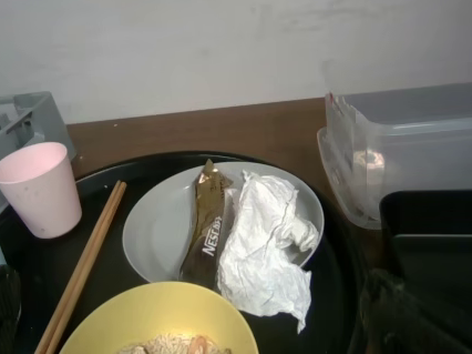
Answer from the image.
Q: If only the right half of the picture were kept, would the part of the shallow black tray @ (469,231) be cropped out?
A: No.
Q: Taking x to grow rightward, would the offset dx = x_object - x_centre for the bowl @ (158,321) be negative or positive?
A: Negative.
Q: To group a napkin with the bowl @ (158,321), which side of the photo, right or left, should it be placed on?
A: Left.
